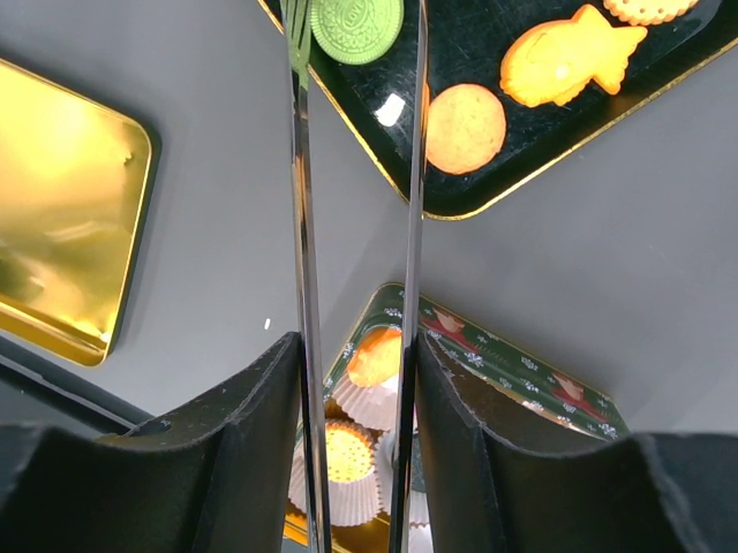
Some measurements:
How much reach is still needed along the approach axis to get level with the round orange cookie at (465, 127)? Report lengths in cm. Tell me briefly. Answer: 12.2 cm from the fingertips.
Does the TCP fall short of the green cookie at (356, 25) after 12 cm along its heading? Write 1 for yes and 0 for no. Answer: 1
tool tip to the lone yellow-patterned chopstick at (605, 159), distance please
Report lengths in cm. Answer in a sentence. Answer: I can't answer that: there isn't a lone yellow-patterned chopstick in the photo.
